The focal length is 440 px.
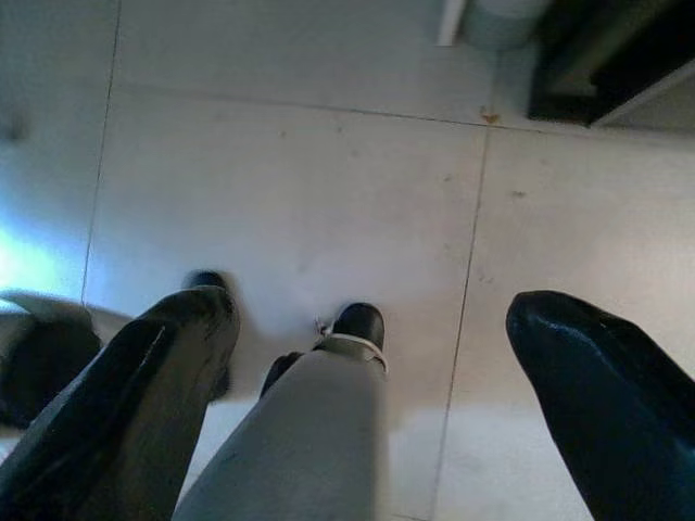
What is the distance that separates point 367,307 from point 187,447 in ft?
1.699

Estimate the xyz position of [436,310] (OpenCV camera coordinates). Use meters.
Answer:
(0.120, 0.074, 0.594)

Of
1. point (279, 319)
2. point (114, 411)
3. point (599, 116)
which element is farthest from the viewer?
point (279, 319)

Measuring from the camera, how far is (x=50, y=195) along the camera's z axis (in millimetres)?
668

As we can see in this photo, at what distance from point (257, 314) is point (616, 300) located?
47.8 centimetres

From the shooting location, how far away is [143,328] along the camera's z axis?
0.075 meters

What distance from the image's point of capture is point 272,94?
24.07 inches

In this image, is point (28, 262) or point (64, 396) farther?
point (28, 262)

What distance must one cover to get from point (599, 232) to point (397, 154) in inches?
10.97

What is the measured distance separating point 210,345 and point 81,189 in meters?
0.688

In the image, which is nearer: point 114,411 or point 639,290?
point 114,411

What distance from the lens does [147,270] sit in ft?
2.124

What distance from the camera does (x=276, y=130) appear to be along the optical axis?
0.613 metres

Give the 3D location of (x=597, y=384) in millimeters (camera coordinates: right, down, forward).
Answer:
(41, 21, 72)

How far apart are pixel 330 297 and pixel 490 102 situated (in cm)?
33.6

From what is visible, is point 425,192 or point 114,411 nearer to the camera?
point 114,411

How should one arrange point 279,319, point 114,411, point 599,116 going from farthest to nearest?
1. point 279,319
2. point 599,116
3. point 114,411

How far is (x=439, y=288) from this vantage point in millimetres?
593

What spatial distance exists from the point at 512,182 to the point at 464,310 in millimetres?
179

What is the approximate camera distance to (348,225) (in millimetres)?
603

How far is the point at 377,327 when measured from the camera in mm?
573

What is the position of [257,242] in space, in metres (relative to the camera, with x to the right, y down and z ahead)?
(-0.124, -0.019, 0.620)

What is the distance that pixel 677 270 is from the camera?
56.9cm
